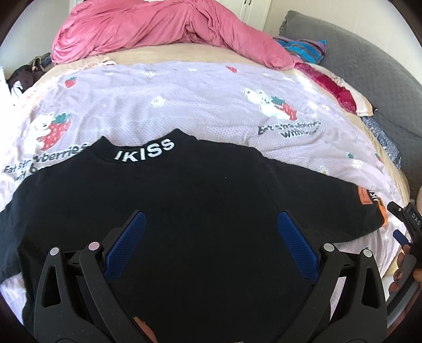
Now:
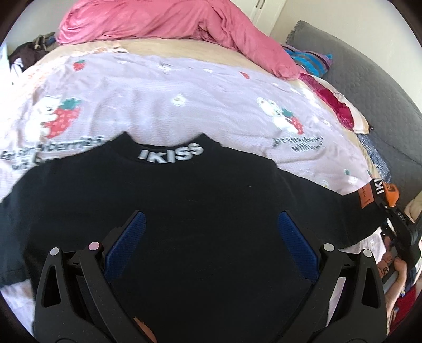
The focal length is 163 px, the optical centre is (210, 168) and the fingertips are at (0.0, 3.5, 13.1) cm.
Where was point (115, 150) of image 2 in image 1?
[94, 154]
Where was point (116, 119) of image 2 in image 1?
[100, 127]
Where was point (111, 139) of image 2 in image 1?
[91, 144]
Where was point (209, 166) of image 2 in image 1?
[186, 159]
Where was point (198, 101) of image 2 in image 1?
[177, 100]
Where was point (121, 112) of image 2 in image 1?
[105, 120]
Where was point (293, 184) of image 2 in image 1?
[282, 172]
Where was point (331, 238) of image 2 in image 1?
[333, 229]
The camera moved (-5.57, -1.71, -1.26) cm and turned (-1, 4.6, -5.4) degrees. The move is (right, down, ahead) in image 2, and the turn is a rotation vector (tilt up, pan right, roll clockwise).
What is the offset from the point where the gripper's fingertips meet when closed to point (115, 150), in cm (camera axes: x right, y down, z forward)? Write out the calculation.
Match in image 1: (94, 154)
Lens distortion: too large to triangulate
Depth by eye ≈ 19.8 cm
Right of the camera ≈ -13.3 cm
Down from the camera ≈ -2.4 cm
Offset = (right, down, depth) − fingertips = (-13.3, -2.4, 19.8) − (0.0, 3.5, 13.1) = (-13.3, -5.9, 6.7) cm
Is that point where the fingertips would close? no
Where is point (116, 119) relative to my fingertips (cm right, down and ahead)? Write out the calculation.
Match in image 1: (100, 127)
Lens distortion: too large to triangulate
Depth by eye ≈ 24.5 cm
Right of the camera ≈ -16.6 cm
Down from the camera ≈ -8.6 cm
Offset = (right, down, depth) − fingertips = (-16.6, -8.6, 24.5) − (0.0, 3.5, 13.1) = (-16.6, -12.1, 11.4) cm
Is that point where the fingertips would close? no
